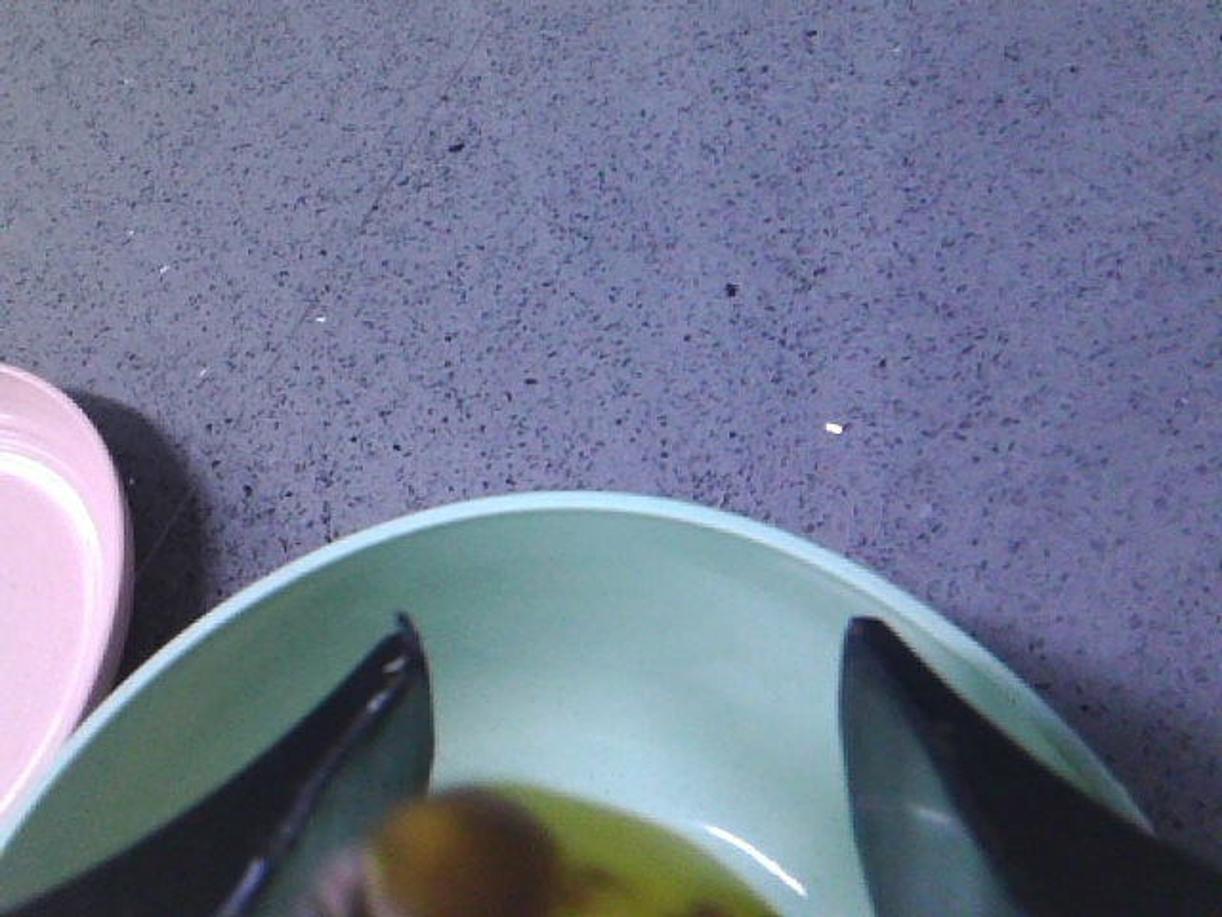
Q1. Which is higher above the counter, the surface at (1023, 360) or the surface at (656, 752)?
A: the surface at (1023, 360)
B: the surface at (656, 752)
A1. B

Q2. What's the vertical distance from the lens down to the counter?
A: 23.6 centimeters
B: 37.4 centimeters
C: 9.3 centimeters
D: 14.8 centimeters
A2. A

